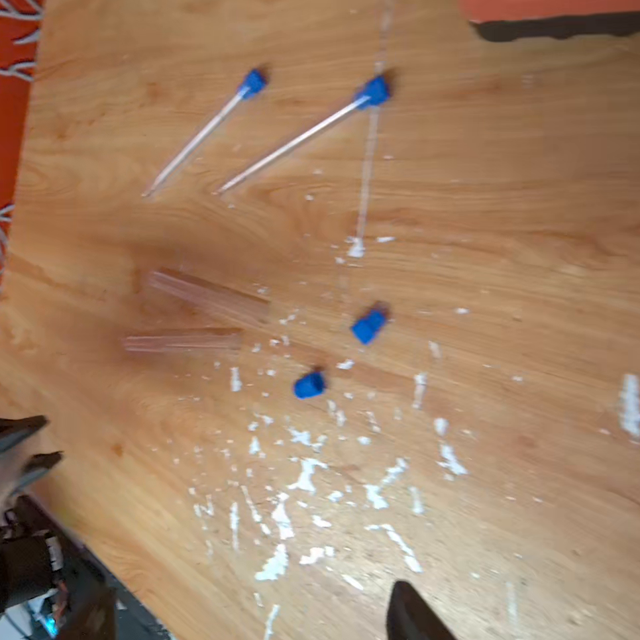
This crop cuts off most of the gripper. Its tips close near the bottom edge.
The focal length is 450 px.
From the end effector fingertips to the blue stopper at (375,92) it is 31 centimetres.
